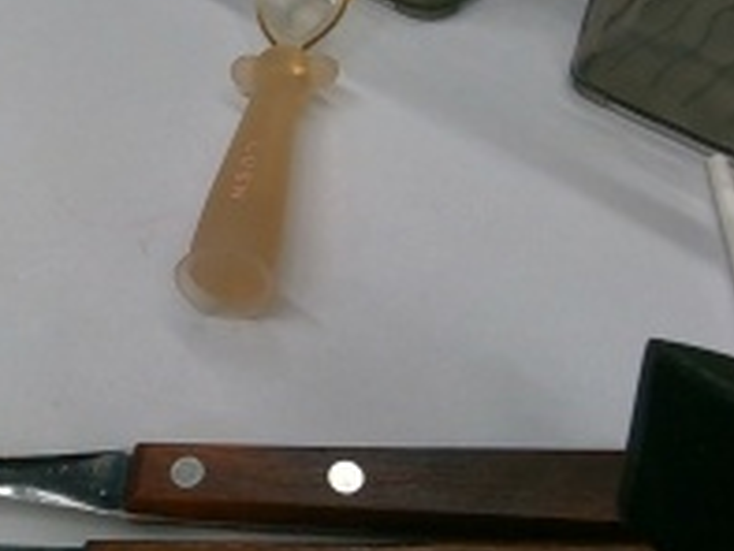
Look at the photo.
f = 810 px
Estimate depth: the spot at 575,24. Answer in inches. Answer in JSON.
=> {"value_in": 9.4}
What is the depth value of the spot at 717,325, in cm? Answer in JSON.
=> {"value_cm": 17.3}
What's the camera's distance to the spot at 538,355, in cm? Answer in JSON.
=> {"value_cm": 16.5}
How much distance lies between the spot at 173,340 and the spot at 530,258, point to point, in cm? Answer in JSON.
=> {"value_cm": 7.8}
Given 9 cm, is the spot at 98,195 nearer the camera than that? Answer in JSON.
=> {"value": false}
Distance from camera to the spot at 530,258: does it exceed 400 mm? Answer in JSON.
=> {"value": false}
